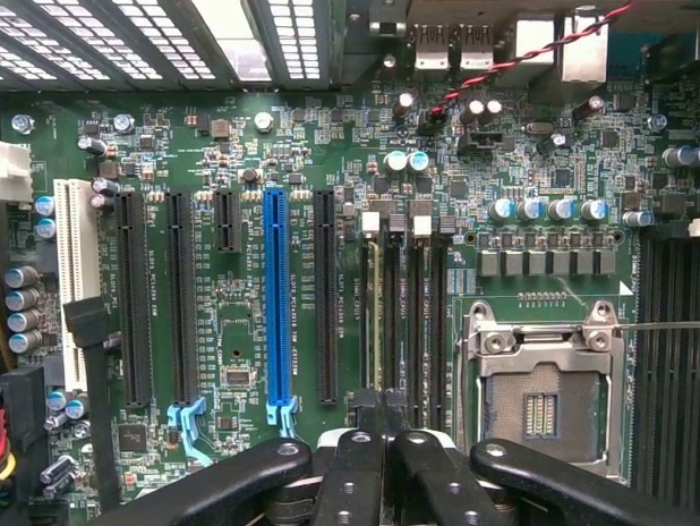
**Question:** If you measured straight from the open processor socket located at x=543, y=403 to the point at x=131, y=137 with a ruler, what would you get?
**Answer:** 215 mm

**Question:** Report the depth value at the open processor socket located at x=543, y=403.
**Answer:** 200 mm

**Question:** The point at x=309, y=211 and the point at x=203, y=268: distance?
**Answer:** 53 mm

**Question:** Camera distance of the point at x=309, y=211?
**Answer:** 194 mm

